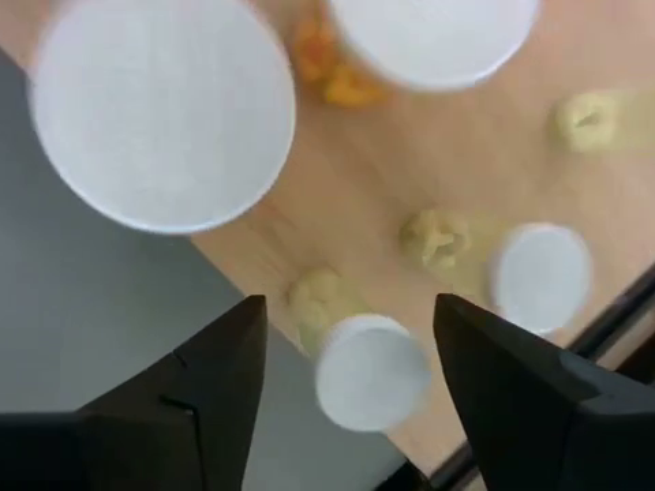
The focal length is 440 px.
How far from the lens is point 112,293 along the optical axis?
18.1 cm

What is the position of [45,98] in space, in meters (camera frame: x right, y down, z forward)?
(-0.045, -0.023, 0.069)

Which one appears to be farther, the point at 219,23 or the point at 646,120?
the point at 646,120

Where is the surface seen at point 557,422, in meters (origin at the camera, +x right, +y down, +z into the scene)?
(0.033, 0.025, 0.064)

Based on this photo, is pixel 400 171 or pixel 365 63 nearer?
pixel 365 63

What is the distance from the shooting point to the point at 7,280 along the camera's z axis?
0.172 m

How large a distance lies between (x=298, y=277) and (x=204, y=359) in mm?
82

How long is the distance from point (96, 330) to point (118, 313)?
0.011 metres

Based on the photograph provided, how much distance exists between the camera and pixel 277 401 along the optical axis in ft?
0.669

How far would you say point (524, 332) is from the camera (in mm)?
85

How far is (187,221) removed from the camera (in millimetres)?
76

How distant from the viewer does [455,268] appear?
5.55 inches

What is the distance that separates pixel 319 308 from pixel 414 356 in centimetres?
5.5

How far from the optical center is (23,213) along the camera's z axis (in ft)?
0.557

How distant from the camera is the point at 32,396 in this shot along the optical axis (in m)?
0.180

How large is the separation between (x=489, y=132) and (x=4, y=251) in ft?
0.621

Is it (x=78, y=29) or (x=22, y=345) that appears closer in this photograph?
(x=78, y=29)

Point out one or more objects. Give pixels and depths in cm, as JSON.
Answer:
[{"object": "small yellow-green bottle", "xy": [373, 371], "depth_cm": 9.2}]
